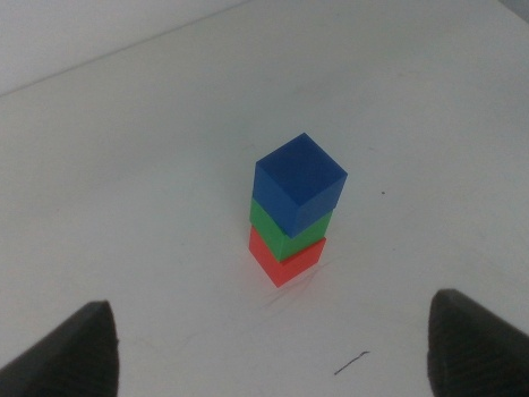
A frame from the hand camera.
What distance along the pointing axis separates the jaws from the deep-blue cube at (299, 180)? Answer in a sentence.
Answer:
Ignoring sideways offset, the deep-blue cube at (299, 180) is ahead of the fingertips along the gripper's axis by 256 mm.
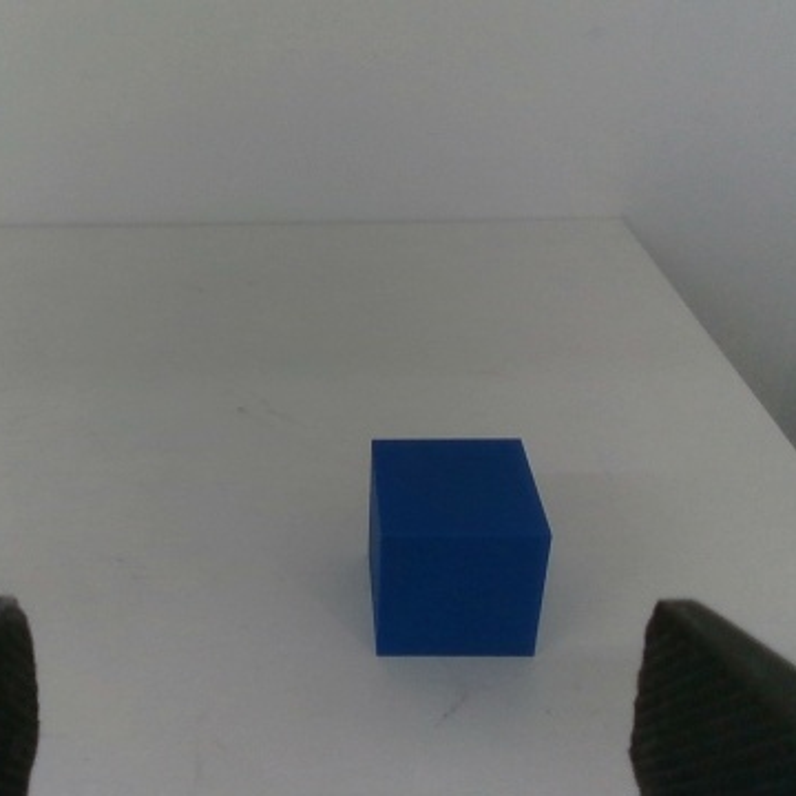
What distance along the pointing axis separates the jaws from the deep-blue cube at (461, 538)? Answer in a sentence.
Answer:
Ignoring sideways offset, the deep-blue cube at (461, 538) is ahead of the fingertips along the gripper's axis by 162 mm.
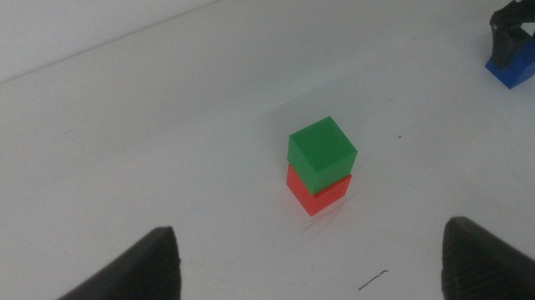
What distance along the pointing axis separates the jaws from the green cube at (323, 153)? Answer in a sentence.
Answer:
Ignoring sideways offset, the green cube at (323, 153) is ahead of the fingertips along the gripper's axis by 284 mm.
